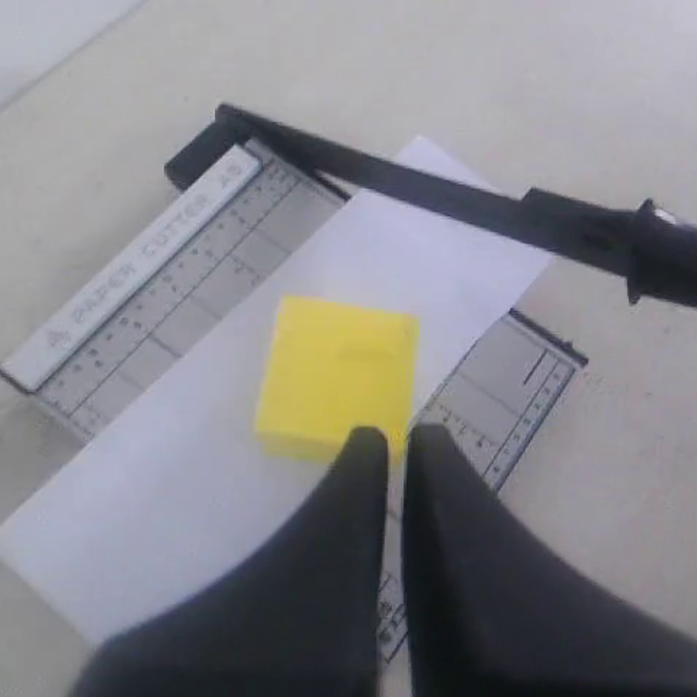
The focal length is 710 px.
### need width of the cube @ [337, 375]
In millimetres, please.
Just about 61mm.

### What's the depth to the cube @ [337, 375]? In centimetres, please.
It's 29.4cm away.

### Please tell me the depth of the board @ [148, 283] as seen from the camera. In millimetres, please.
About 350mm from the camera.

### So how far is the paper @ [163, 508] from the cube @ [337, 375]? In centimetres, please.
About 10.0cm.

